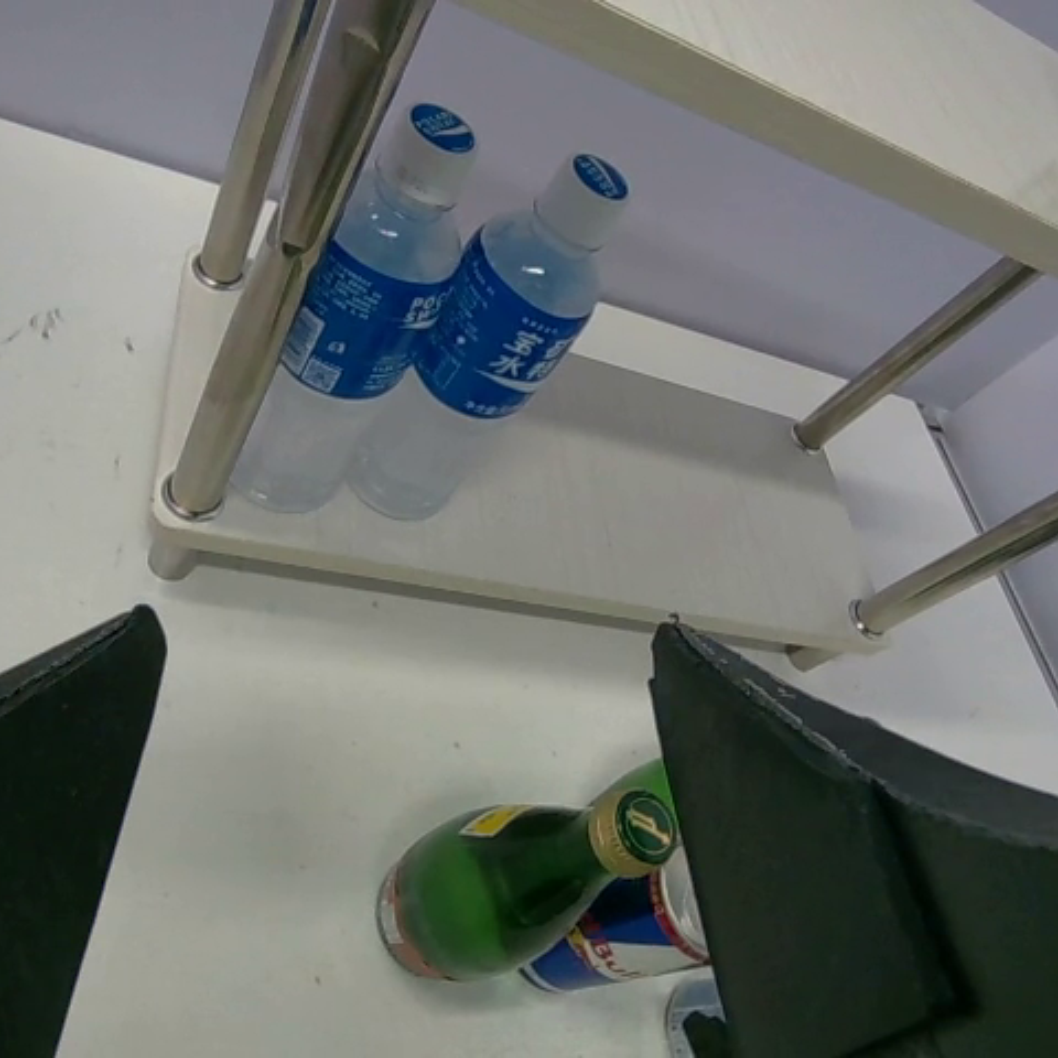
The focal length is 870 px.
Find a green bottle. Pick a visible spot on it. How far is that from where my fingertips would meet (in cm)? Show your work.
Where the fingertips would meet: pixel (403, 637), depth ~ 14.9 cm
Green bottle: pixel (501, 880), depth ~ 33.6 cm
Forward = object depth - fingertip depth = 33.6 - 14.9 = 18.7 cm
Right of the fingertips ~ 3.1 cm
Down from the fingertips ~ 11.7 cm
Total distance = sqrt(forward**2 + right**2 + down**2) = sqrt(18.7**2 + 3.1**2 + 11.7**2) = 22.3 cm
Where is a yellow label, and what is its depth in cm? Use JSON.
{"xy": [488, 825], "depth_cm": 35.8}
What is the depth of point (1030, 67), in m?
0.39
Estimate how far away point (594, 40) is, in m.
0.23
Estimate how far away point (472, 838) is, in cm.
35.5
